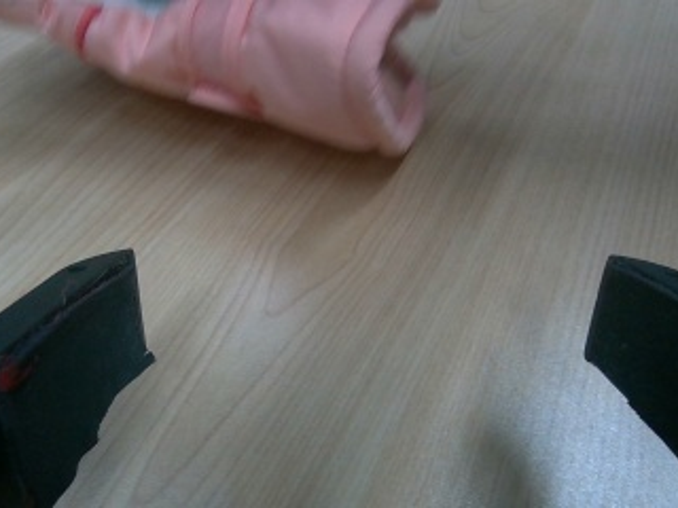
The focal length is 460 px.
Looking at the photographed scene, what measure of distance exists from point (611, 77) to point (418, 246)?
0.417ft

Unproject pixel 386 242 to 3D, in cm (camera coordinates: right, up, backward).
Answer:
(1.5, 0.4, -15.1)

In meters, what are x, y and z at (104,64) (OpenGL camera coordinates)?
(-0.095, 0.077, -0.180)

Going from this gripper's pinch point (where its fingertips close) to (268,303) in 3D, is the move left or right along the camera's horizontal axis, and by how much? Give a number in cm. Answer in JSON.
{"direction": "left", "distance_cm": 2.8}

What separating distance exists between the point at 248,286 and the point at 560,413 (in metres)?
0.092

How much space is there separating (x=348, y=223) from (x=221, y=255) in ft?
0.145

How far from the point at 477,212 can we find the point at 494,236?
1.1 centimetres

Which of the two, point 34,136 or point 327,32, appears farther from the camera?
point 34,136

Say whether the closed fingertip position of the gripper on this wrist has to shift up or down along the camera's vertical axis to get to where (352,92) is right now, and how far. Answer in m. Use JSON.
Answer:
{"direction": "up", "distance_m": 0.057}

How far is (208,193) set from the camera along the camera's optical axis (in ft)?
0.557

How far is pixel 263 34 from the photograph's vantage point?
14.7 centimetres

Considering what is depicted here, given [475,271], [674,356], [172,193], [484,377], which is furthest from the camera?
[172,193]

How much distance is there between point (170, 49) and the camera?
0.165 meters

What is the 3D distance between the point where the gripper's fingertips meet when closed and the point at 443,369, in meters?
0.035

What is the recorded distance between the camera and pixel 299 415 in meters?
0.118

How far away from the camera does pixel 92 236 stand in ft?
0.526

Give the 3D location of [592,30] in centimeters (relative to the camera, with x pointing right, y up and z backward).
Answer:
(12.1, 10.7, -22.3)

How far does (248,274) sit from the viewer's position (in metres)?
0.147

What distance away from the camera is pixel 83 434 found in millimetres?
69

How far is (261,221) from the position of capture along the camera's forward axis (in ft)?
0.525

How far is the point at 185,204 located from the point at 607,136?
0.527 feet

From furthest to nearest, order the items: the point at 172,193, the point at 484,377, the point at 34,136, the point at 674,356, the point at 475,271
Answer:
the point at 34,136, the point at 172,193, the point at 475,271, the point at 484,377, the point at 674,356

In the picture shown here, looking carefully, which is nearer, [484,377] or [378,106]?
[484,377]

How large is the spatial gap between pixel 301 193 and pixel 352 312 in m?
0.053

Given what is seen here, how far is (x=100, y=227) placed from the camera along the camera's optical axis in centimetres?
16.2

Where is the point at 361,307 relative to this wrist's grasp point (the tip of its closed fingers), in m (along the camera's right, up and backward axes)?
(0.001, -0.010, -0.024)

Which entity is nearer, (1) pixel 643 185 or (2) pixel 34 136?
(1) pixel 643 185
